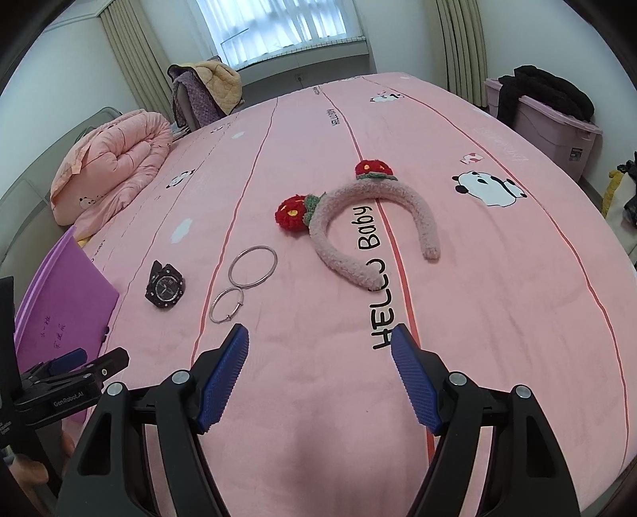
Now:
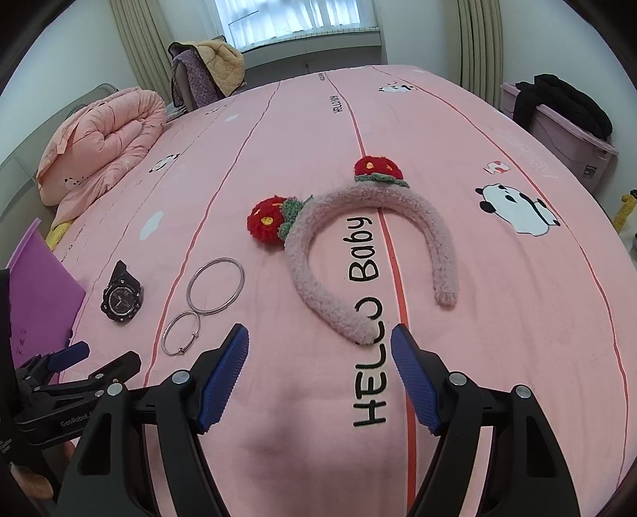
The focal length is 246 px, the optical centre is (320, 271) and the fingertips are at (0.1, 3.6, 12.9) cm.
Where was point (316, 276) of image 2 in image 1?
[335, 246]
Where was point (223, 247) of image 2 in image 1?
[255, 238]
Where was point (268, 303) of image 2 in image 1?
[299, 271]
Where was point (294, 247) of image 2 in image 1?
[316, 228]
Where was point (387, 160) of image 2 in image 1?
[380, 162]
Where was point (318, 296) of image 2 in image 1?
[338, 258]
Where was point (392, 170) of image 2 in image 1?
[384, 168]
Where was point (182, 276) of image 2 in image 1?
[222, 263]
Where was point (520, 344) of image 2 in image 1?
[493, 283]
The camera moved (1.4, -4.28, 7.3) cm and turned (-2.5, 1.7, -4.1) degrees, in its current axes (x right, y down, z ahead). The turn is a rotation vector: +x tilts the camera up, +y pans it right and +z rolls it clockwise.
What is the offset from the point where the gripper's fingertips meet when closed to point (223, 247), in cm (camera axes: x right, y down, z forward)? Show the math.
In image 1: (255, 238)
Lens distortion: too large to triangulate
Depth ≈ 28.1 cm
Right of the camera ≈ -11.8 cm
Down from the camera ≈ -3.0 cm
From the fingertips = (right, down, depth) - fingertips = (-11.8, -3.0, 28.1) - (0.1, 3.6, 12.9) = (-11.9, -6.6, 15.2) cm
Between the fingers? no
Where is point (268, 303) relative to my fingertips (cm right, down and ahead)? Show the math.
In image 1: (299, 271)
Lens distortion: small
Without the rotation = (299, 271) rotated by (2.5, -1.7, 4.1) degrees = (292, 258)
Parallax in y = 258 - 303 = -45 px
Pixels from centre = 258 - 271 = -13 px
Depth = (focal length · move down - pixels from centre · move ahead) / parallax = (246 · (-4.28) - (-13) · 7.3) / (-45) = (-1052.88 - (-94.9)) / (-45) = -957.98 / (-45) = 21.3 cm
Right of the camera = (x - centre x) · depth / focal length = (268 - 320) · 21.3 / 246 = -4.5 cm
Down from the camera = (y - centre y) · depth / focal length = (303 - 271) · 21.3 / 246 = 2.8 cm
From the fingertips = (right, down, depth) - fingertips = (-4.5, 2.8, 21.3) - (0.1, 3.6, 12.9) = (-4.6, -0.8, 8.4) cm
Between the fingers? no
